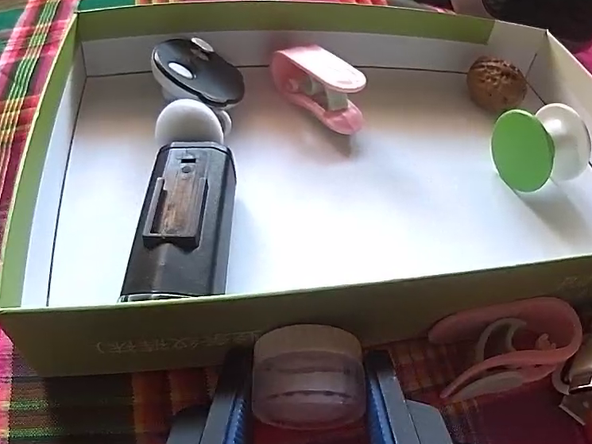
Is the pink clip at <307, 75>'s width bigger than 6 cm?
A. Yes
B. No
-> B
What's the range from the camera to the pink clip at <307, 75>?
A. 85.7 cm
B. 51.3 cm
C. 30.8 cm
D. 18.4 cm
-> D
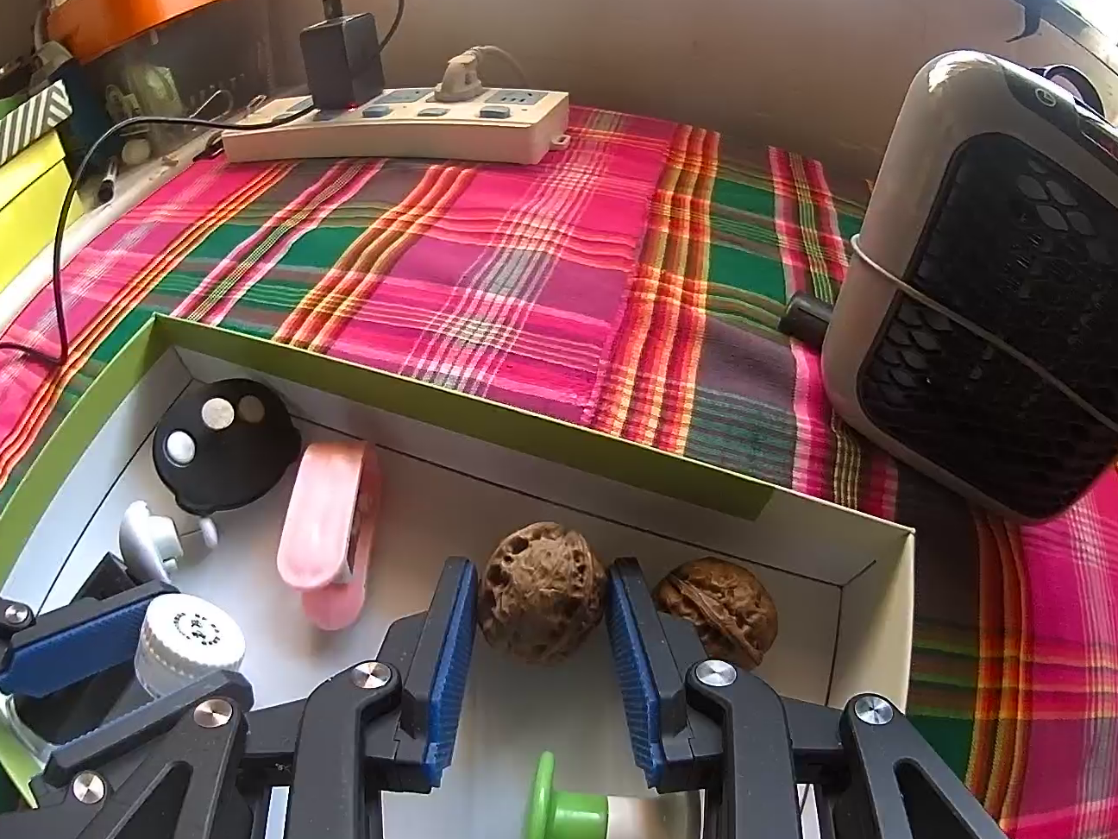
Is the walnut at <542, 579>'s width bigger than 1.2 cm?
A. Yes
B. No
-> A
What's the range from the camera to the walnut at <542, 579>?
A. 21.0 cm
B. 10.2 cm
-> B
